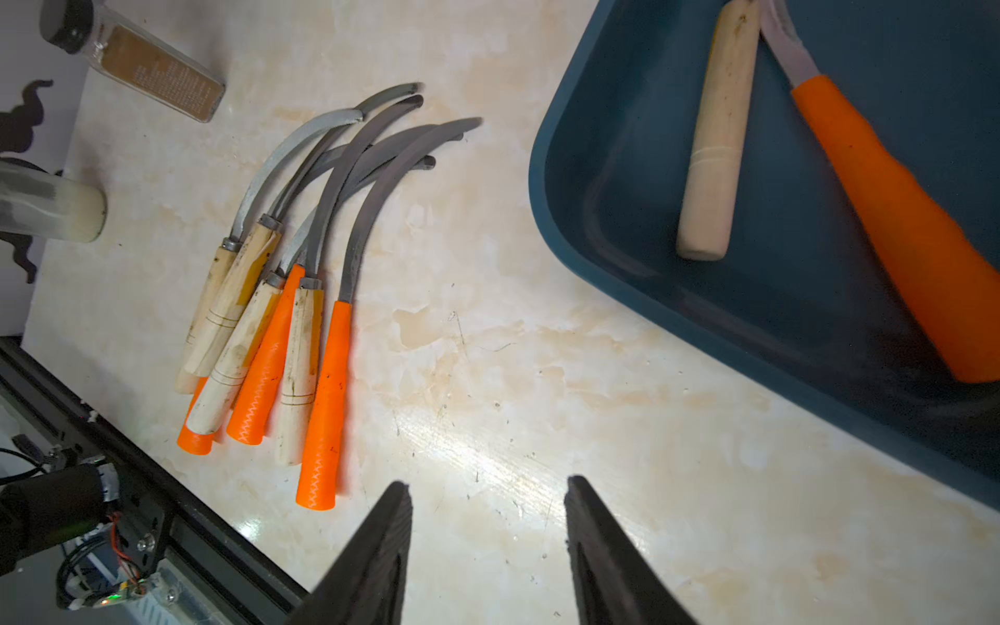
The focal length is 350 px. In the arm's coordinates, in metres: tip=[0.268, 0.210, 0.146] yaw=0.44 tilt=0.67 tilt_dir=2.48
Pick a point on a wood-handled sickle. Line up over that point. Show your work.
Wood-handled sickle: at (713, 134)
Where the gripper would land: (563, 415)
Offset right in the picture: about 0.084 m
Offset up in the picture: about 0.142 m
Picture right, in the arm's axes = (cos(yaw), sin(yaw)) = (cos(0.44), sin(0.44)) = (0.905, 0.426)
Picture up, in the arm's axes = (-sin(yaw), cos(yaw)) = (-0.426, 0.905)
Move = offset right * picture right + offset up * picture up = 0.084 * (0.905, 0.426) + 0.142 * (-0.426, 0.905) = (0.016, 0.164) m
Target = tip + move = (0.268, 0.210) + (0.016, 0.164) = (0.284, 0.374) m
Length of the move = sqrt(0.016^2 + 0.164^2) = 0.165 m
Lined up before the move (within 0.02 m)? 0.165 >= 0.02, so no
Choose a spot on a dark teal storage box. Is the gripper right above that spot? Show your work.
Dark teal storage box: at (596, 189)
Where the gripper would land: (563, 415)
Offset right in the picture: about 0.025 m
Offset up in the picture: about 0.130 m
Picture right, in the arm's axes = (cos(yaw), sin(yaw)) = (cos(0.44), sin(0.44)) = (0.905, 0.426)
Picture up, in the arm's axes = (-sin(yaw), cos(yaw)) = (-0.426, 0.905)
Move = offset right * picture right + offset up * picture up = 0.025 * (0.905, 0.426) + 0.130 * (-0.426, 0.905) = (-0.033, 0.128) m
Target = tip + move = (0.268, 0.210) + (-0.033, 0.128) = (0.235, 0.338) m
Length of the move = sqrt((-0.033)^2 + 0.128^2) = 0.132 m
Lined up (within 0.02 m)? 0.132 >= 0.02, so no
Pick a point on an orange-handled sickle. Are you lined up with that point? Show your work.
Orange-handled sickle: at (893, 215)
Where the gripper would land: (563, 415)
Offset right in the picture: about 0.154 m
Offset up in the picture: about 0.095 m
Picture right, in the arm's axes = (cos(yaw), sin(yaw)) = (cos(0.44), sin(0.44)) = (0.905, 0.426)
Picture up, in the arm's axes = (-sin(yaw), cos(yaw)) = (-0.426, 0.905)
Move = offset right * picture right + offset up * picture up = 0.154 * (0.905, 0.426) + 0.095 * (-0.426, 0.905) = (0.099, 0.152) m
Target = tip + move = (0.268, 0.210) + (0.099, 0.152) = (0.367, 0.362) m
Length of the move = sqrt(0.099^2 + 0.152^2) = 0.181 m
Lined up (within 0.02 m)? 0.181 >= 0.02, so no
